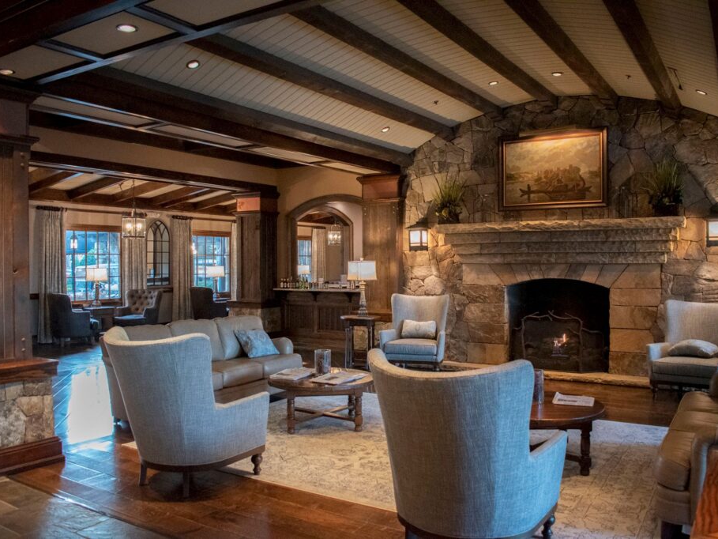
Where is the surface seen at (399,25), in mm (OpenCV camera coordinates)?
(325, -1967, 4795)

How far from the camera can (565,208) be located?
7449 mm

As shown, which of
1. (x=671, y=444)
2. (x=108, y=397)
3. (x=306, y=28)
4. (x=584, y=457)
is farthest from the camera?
(x=108, y=397)

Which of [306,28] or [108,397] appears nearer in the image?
[306,28]

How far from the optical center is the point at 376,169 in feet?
28.1

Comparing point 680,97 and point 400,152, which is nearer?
point 680,97

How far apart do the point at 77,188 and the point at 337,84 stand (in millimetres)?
7663

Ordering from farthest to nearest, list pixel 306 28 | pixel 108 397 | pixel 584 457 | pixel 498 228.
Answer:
pixel 498 228 → pixel 108 397 → pixel 306 28 → pixel 584 457

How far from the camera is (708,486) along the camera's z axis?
229cm

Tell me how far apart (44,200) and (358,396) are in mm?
8825

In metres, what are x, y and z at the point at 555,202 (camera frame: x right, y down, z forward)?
(2.48, -0.84, 7.49)

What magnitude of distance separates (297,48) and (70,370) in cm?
548

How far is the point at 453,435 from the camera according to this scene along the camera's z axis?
2.37 metres

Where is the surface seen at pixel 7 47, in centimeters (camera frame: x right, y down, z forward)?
(-201, -127, 341)

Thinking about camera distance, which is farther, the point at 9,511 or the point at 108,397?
the point at 108,397

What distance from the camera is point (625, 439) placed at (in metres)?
4.68

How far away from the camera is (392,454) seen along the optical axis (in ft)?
8.58

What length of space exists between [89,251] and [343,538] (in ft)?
35.9

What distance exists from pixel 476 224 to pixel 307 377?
371 centimetres

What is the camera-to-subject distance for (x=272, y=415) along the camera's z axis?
5.53 meters

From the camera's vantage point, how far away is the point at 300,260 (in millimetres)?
17164

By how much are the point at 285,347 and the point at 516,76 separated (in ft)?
12.3

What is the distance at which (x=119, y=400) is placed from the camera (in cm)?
503
